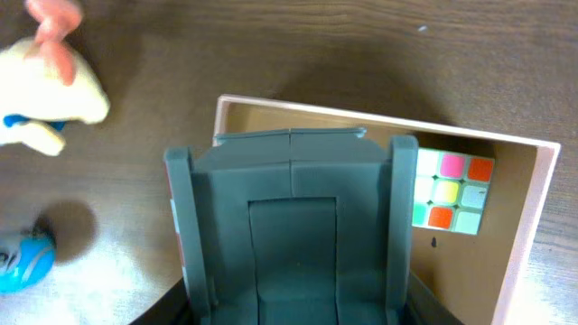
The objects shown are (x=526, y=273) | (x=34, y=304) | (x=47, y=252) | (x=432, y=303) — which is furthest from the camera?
(x=34, y=304)

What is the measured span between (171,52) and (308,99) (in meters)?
0.138

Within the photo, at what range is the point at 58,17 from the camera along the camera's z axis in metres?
0.229

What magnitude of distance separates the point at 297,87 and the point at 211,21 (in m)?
0.100

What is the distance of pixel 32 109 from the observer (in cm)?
24.2

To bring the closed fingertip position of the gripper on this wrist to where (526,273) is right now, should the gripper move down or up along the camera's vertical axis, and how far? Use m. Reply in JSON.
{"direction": "down", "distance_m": 0.068}

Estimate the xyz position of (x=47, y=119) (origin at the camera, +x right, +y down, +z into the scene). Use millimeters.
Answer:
(-209, -37, 254)

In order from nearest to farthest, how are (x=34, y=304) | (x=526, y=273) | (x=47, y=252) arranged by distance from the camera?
1. (x=526, y=273)
2. (x=47, y=252)
3. (x=34, y=304)

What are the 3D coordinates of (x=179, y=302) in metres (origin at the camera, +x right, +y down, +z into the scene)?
(-0.025, 0.033, 0.067)

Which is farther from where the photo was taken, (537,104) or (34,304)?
(34,304)

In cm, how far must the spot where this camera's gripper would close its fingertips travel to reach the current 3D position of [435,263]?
22.7

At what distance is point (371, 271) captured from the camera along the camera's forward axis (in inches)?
2.77

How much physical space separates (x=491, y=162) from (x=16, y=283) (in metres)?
0.408

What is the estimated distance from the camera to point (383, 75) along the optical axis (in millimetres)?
257

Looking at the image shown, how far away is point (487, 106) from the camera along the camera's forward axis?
25.1cm

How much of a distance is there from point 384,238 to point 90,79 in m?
0.291

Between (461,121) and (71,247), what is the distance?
0.409m

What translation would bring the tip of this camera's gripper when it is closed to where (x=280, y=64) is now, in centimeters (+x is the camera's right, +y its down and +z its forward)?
(-0.5, -12.3, 17.1)

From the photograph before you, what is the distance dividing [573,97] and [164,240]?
393 millimetres

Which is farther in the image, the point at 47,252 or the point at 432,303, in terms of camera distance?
the point at 47,252

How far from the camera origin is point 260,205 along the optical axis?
0.065 meters

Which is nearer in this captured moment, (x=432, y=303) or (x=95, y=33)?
(x=432, y=303)

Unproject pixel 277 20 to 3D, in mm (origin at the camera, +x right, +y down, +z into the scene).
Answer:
(-8, -127, 263)

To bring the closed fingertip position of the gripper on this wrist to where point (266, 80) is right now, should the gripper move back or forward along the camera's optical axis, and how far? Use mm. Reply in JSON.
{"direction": "forward", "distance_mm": 175}

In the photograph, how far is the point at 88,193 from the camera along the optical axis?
0.992ft

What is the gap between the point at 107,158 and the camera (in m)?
0.295

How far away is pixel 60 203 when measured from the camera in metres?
0.308
